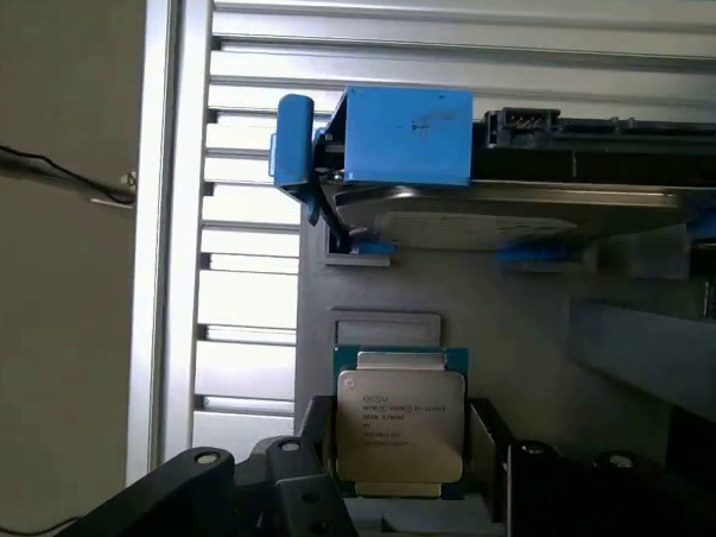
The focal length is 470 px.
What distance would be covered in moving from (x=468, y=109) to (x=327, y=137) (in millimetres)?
29

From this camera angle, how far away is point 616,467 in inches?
3.59

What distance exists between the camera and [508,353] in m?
0.24

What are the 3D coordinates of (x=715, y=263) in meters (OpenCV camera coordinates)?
(0.151, -0.002, 0.194)

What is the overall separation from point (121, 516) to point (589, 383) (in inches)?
8.84

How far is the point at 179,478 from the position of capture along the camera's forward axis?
8.7 centimetres

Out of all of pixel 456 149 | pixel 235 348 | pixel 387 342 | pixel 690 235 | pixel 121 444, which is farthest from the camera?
pixel 121 444

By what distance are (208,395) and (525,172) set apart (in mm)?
210

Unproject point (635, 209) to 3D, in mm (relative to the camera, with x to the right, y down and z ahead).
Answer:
(63, -13, 105)

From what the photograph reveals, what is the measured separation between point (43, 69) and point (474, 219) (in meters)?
1.22

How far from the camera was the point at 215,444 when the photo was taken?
0.25 m

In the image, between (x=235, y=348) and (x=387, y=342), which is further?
(x=235, y=348)

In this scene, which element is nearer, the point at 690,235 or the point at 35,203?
the point at 690,235

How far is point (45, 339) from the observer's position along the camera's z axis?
100.8 centimetres

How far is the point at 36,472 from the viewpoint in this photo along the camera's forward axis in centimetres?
100.5

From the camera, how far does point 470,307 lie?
238 millimetres

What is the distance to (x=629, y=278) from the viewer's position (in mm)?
234
